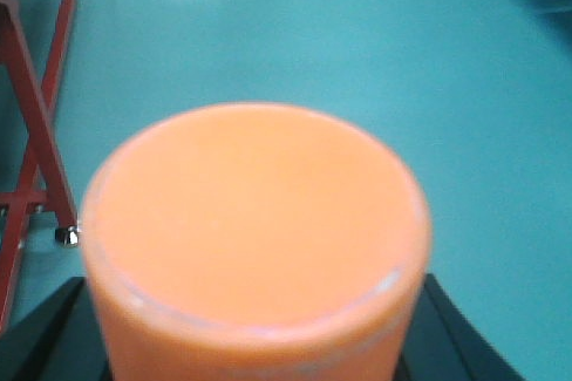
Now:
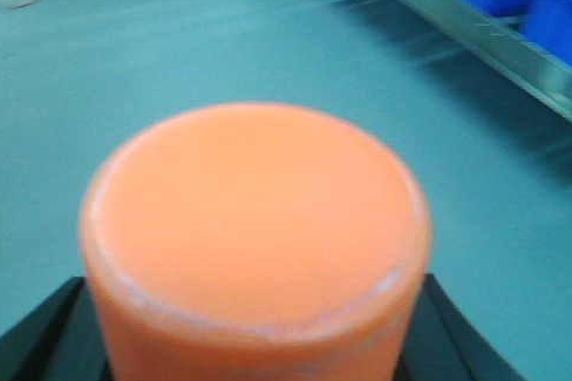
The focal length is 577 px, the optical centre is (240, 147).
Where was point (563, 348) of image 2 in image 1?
[511, 247]
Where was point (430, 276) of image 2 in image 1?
on the gripper
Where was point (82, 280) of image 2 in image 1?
on the gripper
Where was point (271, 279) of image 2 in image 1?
moved
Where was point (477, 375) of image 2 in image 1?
on the gripper
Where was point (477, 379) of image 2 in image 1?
on the gripper
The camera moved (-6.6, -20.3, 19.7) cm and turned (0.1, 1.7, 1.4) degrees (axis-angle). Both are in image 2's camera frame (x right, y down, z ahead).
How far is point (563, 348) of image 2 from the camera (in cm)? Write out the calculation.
Match in image 1: (511, 247)
Lens distortion: small
With the camera's turn undone = (511, 247) rotated by (-0.1, -1.7, -1.4) degrees = (493, 240)
Disparity in y = 240 − 348 = -108 px
Pixels from centre = 240 − 147 = 93 px
Depth = (focal length × move down − pixels from centre × move ahead) / disparity = (577 × (-20.3) − 93 × 19.7) / (-108) = (-11713.1 − 1832.1) / (-108) = -13545.2 / (-108) = 125.4 cm
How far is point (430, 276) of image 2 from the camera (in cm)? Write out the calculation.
Match in image 1: it moves with the camera, so can't triangulate
Depth by eye ≈ 10.4 cm
